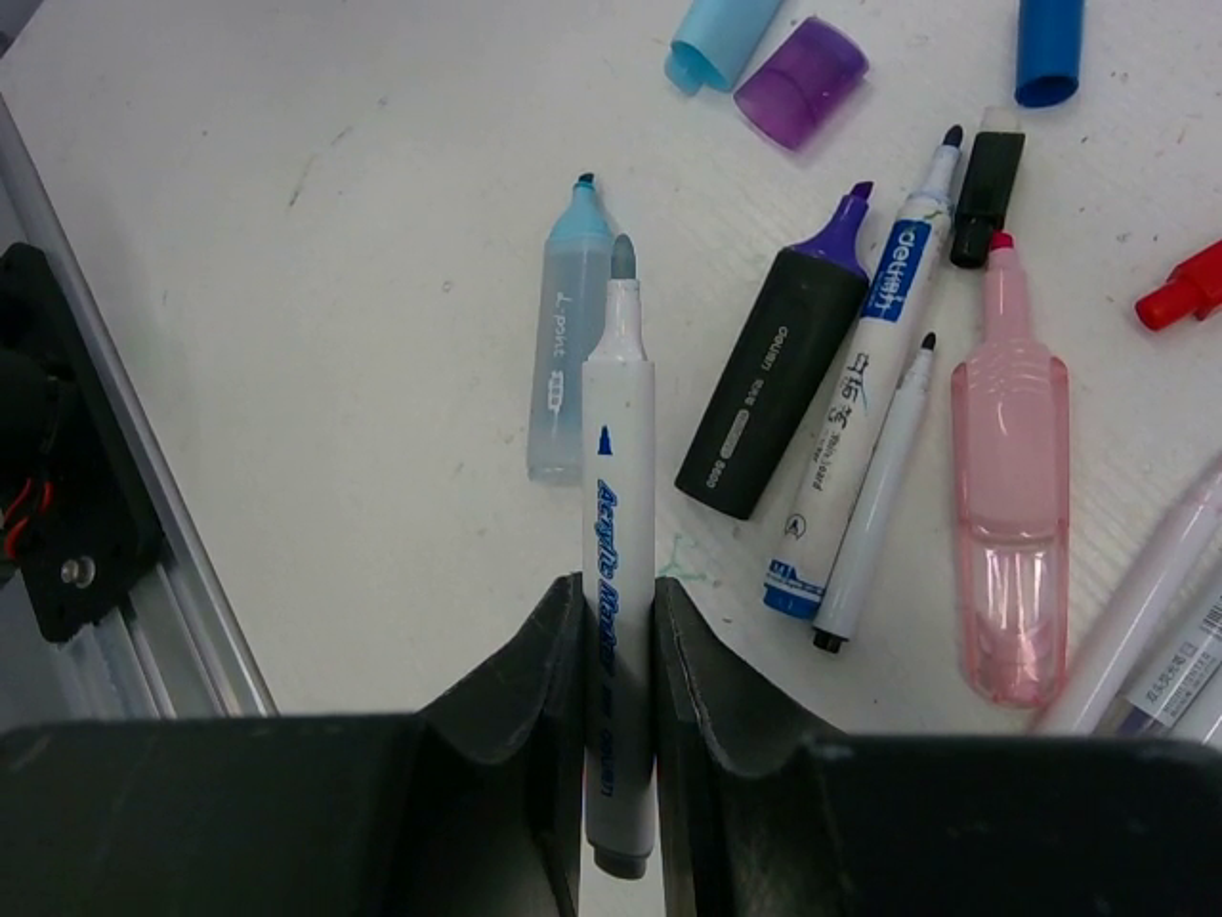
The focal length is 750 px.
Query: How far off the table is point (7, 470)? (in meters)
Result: Its height is 0.033 metres.
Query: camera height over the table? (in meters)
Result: The camera is at 0.210 metres.
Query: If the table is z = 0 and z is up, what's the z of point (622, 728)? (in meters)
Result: It's 0.092 metres up.
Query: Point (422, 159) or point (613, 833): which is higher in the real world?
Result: It's point (613, 833).
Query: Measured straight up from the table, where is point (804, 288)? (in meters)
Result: Its height is 0.016 metres.
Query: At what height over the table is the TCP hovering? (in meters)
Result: The tips are 0.072 metres up.
